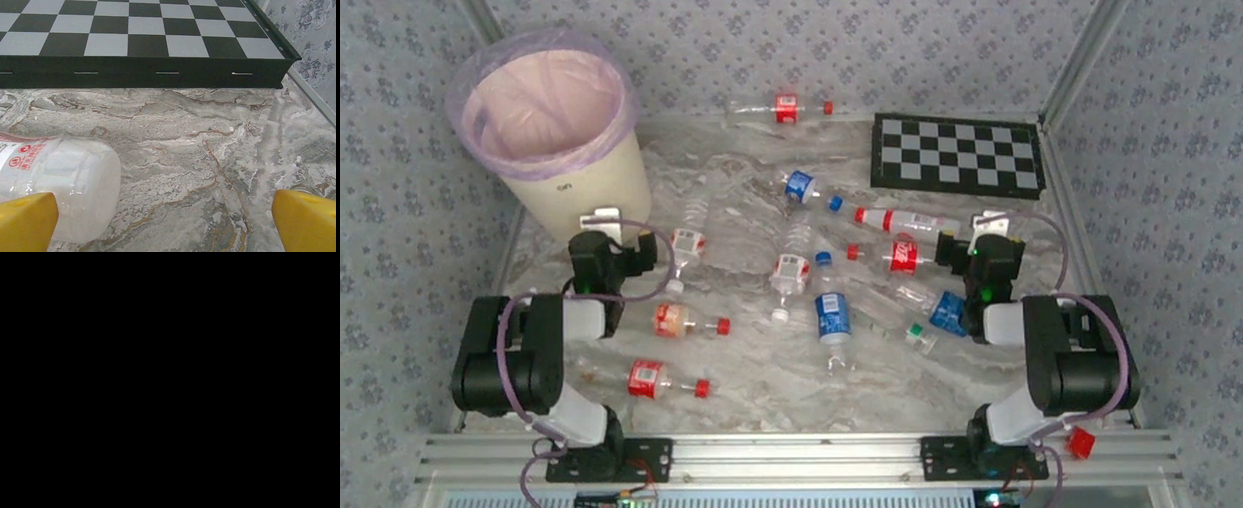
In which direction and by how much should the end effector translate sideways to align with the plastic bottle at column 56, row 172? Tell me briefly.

I'd say 5.1 cm left.

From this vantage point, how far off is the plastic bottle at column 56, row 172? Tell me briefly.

Looks like 10.1 cm.

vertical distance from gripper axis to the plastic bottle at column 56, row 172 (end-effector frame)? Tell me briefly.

0.6 cm up in the tool frame.

